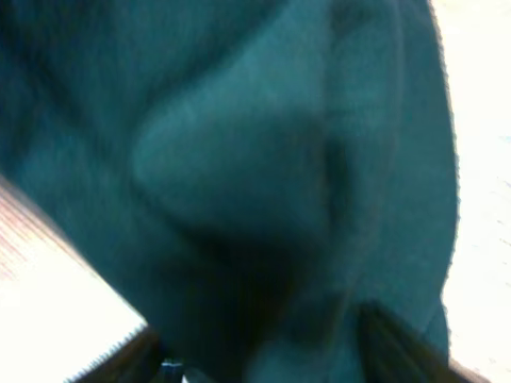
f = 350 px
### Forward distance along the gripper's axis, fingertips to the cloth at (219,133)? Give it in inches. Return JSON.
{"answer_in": 3.8}

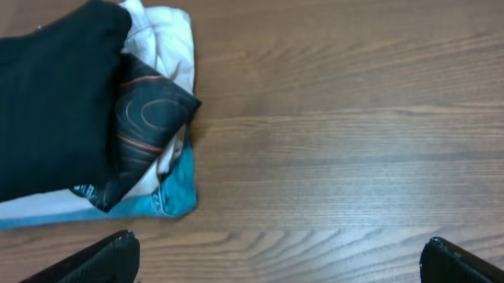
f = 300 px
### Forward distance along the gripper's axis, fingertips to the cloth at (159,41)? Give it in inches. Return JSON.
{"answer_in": 14.8}

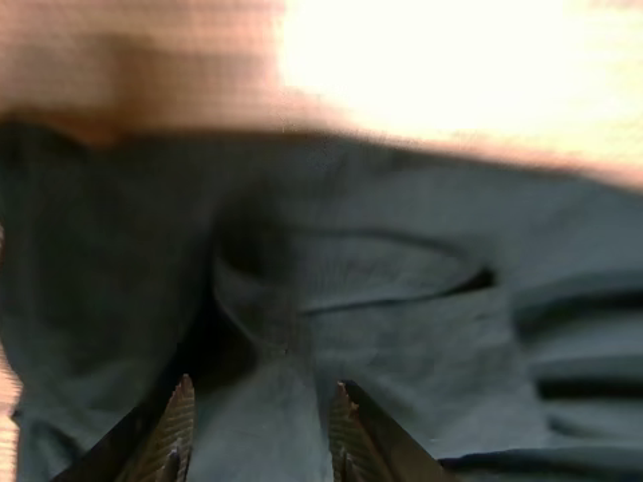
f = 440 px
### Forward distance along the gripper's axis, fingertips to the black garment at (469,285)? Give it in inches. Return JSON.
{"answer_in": 4.0}

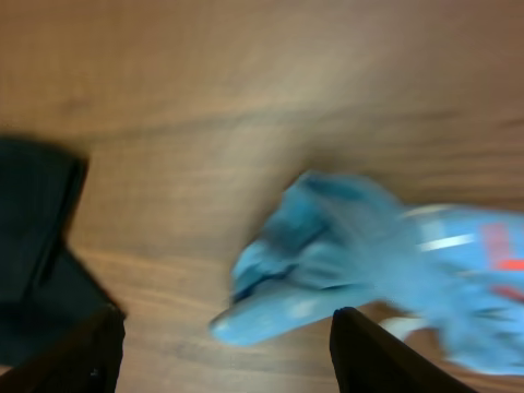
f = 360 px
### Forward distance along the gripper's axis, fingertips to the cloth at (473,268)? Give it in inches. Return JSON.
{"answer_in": 4.4}

